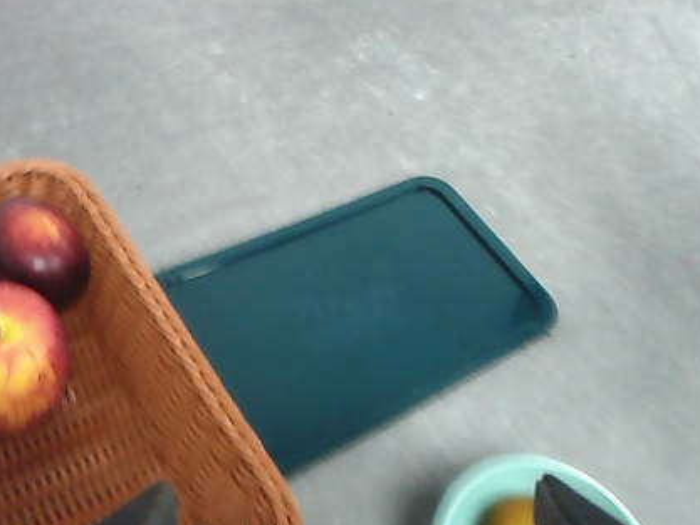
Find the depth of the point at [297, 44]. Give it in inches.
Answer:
About 27.4 inches.
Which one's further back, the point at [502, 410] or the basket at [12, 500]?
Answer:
The point at [502, 410].
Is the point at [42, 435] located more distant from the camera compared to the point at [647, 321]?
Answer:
No.
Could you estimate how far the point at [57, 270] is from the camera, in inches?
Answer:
About 16.5 inches.
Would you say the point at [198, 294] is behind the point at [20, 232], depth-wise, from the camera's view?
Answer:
Yes.
